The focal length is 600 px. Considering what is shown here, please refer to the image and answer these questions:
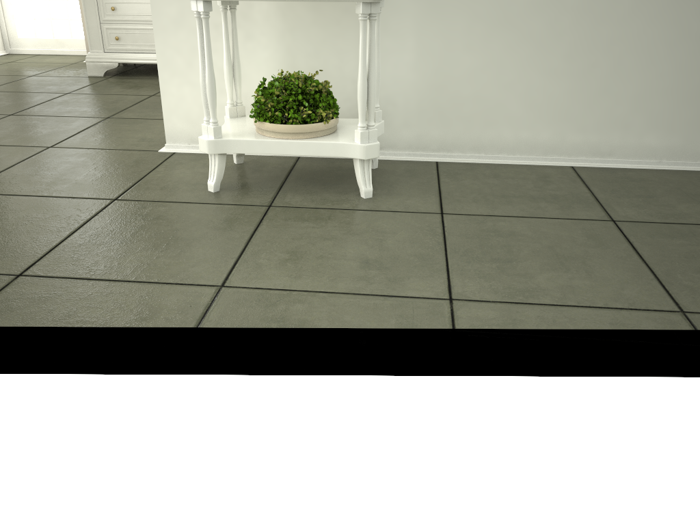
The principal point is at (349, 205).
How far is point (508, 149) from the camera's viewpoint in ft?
8.72

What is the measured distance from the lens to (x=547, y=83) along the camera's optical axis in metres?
2.54

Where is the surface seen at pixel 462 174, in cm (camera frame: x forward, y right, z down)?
(252, 47, -13)

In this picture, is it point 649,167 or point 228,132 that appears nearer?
point 228,132

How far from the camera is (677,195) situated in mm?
2297

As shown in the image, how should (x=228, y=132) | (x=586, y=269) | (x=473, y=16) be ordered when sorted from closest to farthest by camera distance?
(x=586, y=269) < (x=228, y=132) < (x=473, y=16)

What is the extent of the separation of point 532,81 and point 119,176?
1760 millimetres

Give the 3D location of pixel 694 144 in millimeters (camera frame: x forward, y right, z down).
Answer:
(2567, 1464, -259)

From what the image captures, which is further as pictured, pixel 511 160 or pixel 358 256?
pixel 511 160

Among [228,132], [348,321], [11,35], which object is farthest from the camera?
[11,35]

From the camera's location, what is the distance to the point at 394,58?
2.56 m

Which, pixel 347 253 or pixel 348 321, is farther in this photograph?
pixel 347 253

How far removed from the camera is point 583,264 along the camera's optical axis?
69.8 inches

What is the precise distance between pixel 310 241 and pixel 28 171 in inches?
54.7

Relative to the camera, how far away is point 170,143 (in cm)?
281

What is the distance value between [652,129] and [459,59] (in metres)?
0.88

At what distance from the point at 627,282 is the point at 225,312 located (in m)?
1.09

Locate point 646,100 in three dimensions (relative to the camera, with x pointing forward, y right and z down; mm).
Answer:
(2520, 1238, -440)

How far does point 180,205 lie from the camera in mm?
2187

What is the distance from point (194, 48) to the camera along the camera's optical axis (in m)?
2.63

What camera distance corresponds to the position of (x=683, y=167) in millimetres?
2601

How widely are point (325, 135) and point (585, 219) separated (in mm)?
979

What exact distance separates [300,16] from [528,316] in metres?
1.62
